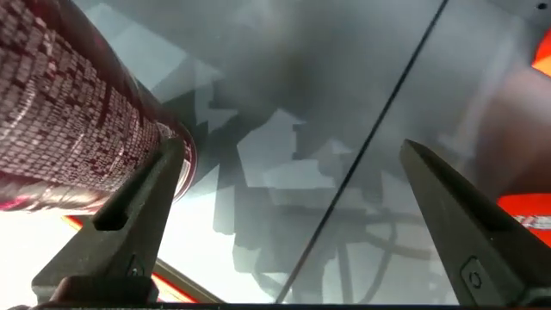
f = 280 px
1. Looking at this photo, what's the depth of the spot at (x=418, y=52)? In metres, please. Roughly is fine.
0.22 m.
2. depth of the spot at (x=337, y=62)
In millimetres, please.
211 mm.
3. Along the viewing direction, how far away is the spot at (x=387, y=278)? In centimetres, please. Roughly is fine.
18 cm.
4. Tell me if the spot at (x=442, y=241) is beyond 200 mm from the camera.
No.
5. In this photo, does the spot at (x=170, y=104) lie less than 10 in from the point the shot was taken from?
Yes.
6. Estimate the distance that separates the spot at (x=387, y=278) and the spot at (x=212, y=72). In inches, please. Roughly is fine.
7 in.
